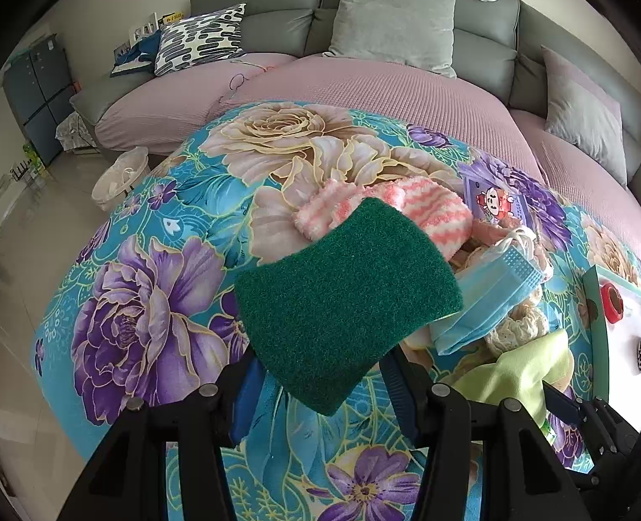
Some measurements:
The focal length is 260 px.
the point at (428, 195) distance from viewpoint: 24.6 centimetres
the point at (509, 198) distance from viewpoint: 23.3 centimetres
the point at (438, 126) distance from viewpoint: 37.3 centimetres
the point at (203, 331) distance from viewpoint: 18.7 centimetres
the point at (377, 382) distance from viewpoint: 16.9 centimetres
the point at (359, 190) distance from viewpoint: 24.2 centimetres
